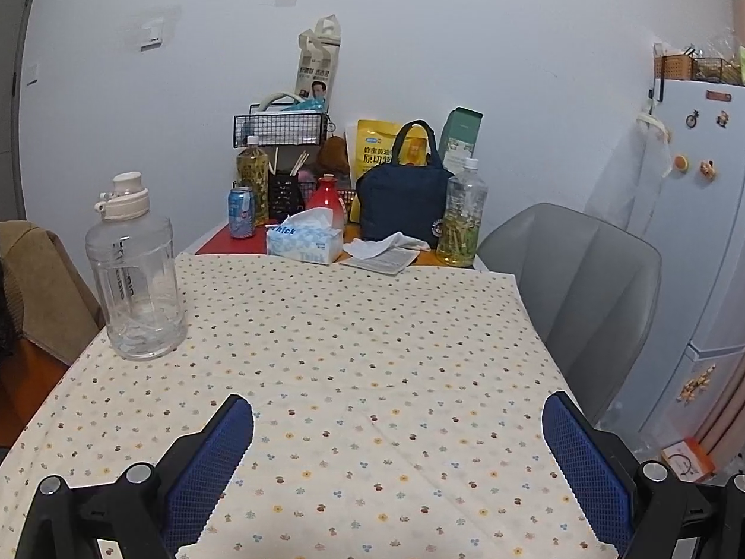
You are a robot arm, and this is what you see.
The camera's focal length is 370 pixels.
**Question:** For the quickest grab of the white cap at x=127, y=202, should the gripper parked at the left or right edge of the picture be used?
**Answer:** left

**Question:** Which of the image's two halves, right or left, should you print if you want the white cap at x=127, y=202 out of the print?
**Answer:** right

